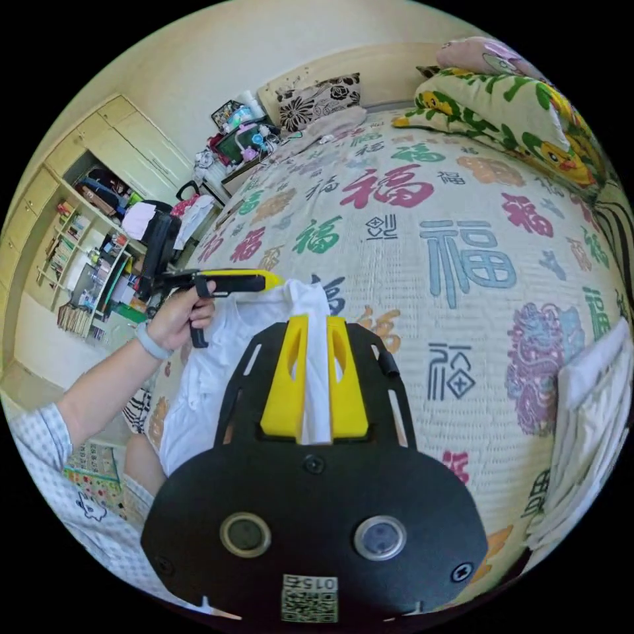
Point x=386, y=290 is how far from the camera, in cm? Roughly 26.1 centimeters from the viewpoint.
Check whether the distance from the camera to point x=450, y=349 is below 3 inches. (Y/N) N
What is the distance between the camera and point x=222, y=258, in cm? Point x=222, y=258 sits about 57.2 centimeters away.
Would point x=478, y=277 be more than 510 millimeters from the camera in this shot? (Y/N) N
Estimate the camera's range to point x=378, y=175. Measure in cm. The camera is 39.5 centimeters from point x=378, y=175.
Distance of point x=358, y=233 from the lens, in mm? I'd say 332 millimeters.
